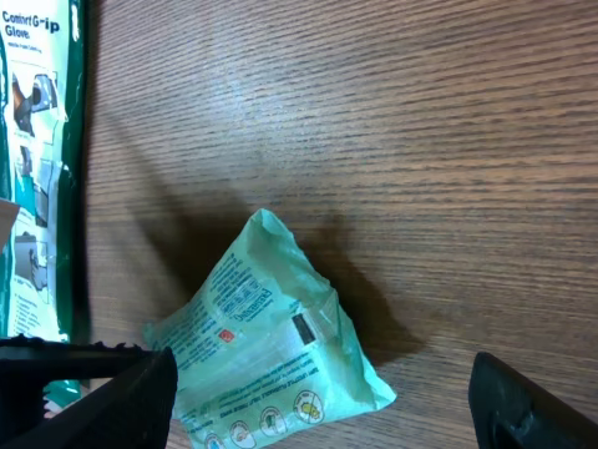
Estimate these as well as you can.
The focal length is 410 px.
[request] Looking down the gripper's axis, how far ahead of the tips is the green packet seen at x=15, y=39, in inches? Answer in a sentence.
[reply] The remaining forward travel before the fingers are even with the green packet seen at x=15, y=39 is 6.6 in.
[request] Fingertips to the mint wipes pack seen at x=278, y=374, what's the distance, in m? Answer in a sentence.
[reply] Measured at the fingertips, my distance to the mint wipes pack seen at x=278, y=374 is 0.062 m.
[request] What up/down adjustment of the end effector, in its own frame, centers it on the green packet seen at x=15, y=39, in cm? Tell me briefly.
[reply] It's 7.2 cm up.
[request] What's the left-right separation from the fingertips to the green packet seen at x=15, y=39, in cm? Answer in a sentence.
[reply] The sideways correction needed to align the end effector with the green packet seen at x=15, y=39 is 16.9 cm left.
